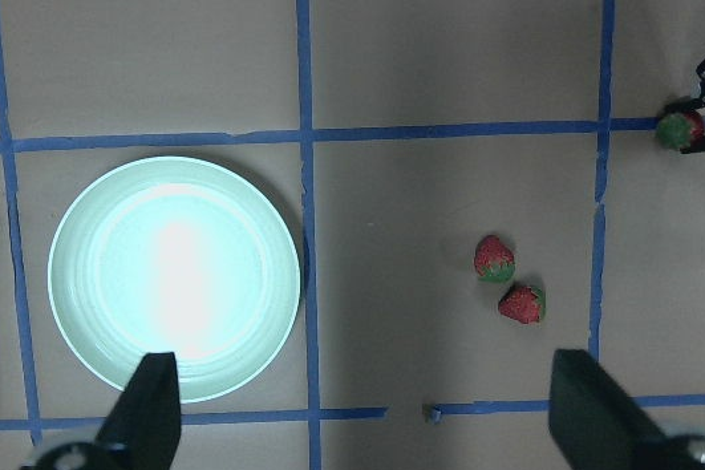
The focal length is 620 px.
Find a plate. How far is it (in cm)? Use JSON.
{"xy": [173, 256], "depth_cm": 49.8}
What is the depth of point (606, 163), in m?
0.500
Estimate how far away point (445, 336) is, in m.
0.520
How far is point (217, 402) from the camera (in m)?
0.525
